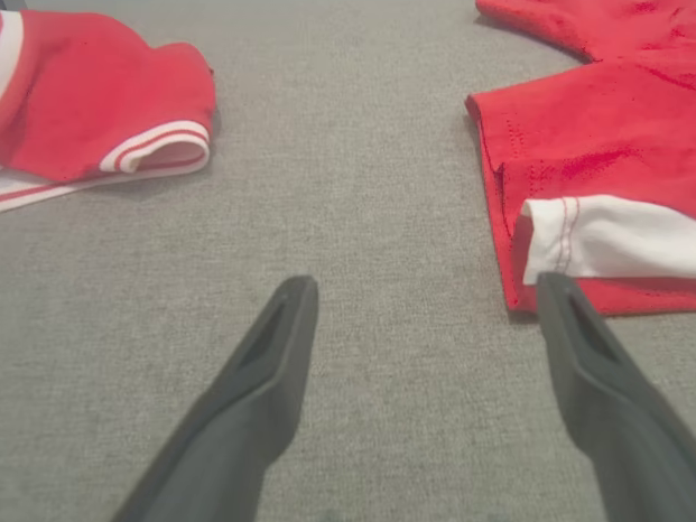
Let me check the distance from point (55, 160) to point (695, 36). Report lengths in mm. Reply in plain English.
Estimated: 350 mm.
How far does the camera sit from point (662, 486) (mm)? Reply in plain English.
The camera is 63 mm from point (662, 486).
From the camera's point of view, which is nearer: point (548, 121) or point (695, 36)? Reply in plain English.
Point (548, 121), by the look of it.
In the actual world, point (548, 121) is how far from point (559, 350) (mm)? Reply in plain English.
Straight line: 177 mm.
